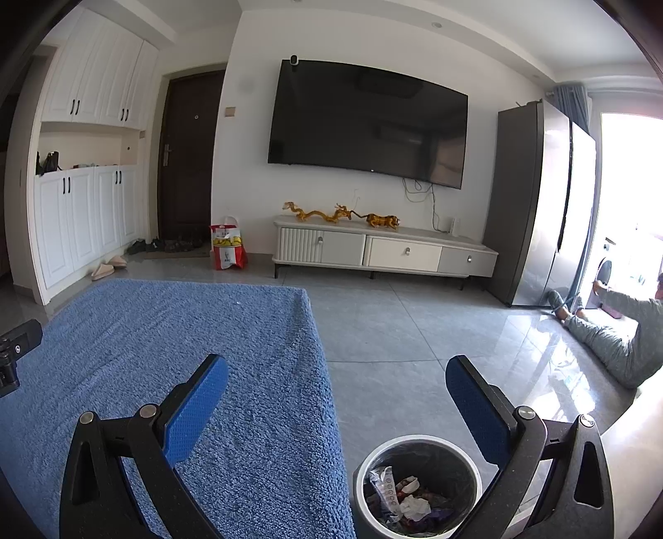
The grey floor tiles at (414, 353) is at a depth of 114.5 cm.
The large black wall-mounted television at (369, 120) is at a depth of 164.0 cm.
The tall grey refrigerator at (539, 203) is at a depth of 139.7 cm.
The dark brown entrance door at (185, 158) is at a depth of 218.7 cm.
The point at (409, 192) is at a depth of 192.6 cm.
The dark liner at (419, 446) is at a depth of 43.7 cm.
